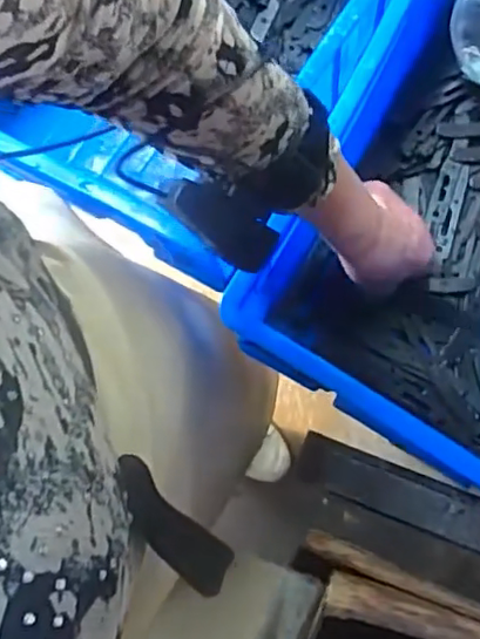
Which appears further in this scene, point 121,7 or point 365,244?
point 365,244

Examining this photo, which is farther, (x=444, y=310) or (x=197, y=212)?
(x=444, y=310)

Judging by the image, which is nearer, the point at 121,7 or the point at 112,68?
the point at 121,7

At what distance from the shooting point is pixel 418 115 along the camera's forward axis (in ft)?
1.872

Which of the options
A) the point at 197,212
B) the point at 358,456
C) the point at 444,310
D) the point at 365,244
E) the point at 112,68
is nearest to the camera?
the point at 112,68

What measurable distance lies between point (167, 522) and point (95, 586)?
0.509 ft

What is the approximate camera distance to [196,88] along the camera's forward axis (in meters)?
0.306

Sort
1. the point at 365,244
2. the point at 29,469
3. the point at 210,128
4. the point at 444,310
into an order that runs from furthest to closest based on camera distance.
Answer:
the point at 444,310
the point at 365,244
the point at 210,128
the point at 29,469

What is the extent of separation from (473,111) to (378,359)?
0.239 metres

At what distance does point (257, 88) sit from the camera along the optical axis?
32.1cm

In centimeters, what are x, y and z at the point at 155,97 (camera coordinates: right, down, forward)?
(-3.8, -10.3, 30.7)

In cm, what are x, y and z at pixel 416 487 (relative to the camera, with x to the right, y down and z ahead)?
(12.9, 11.9, 48.7)

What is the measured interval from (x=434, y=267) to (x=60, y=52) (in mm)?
407

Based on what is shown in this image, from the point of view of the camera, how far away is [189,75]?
0.301 m

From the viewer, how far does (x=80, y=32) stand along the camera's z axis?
0.739 feet

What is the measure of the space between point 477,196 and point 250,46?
32.7 centimetres

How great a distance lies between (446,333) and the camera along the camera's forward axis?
54.7 centimetres

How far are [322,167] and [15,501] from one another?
10.44 inches

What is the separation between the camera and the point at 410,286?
0.559 m

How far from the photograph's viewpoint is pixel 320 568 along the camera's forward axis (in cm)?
45.8

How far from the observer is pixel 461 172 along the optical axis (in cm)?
56.4

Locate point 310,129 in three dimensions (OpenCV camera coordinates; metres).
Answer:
(0.040, -0.106, 0.362)
